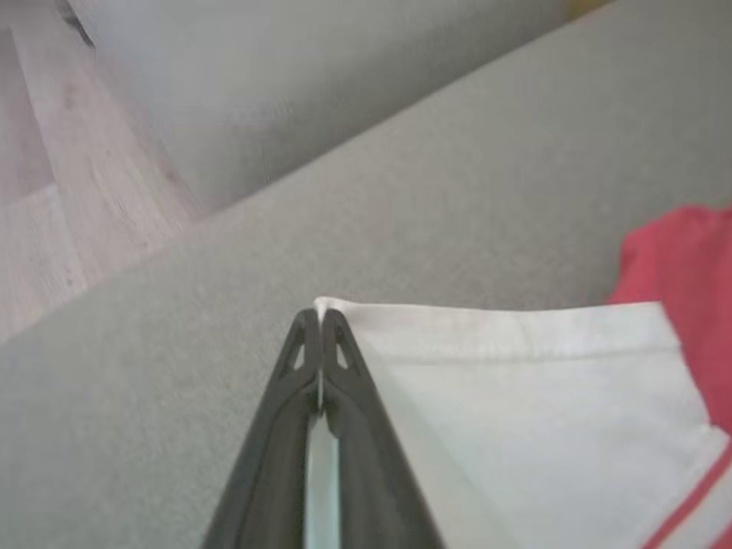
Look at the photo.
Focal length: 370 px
depth difference (the surface at 515,190 farther than the surface at 281,306) - 1.4 inches
camera range to the surface at 51,509 - 5.5 inches
depth reading for the surface at 123,419 - 6.4 inches
the surface at 402,210 distance from lens - 9.0 inches
real distance the surface at 123,419 to the surface at 281,306 - 3.7 inches
closer to camera (the surface at 53,43 vs the surface at 510,219) - the surface at 510,219
direct distance the surface at 515,190–the surface at 402,210 - 2.6 inches
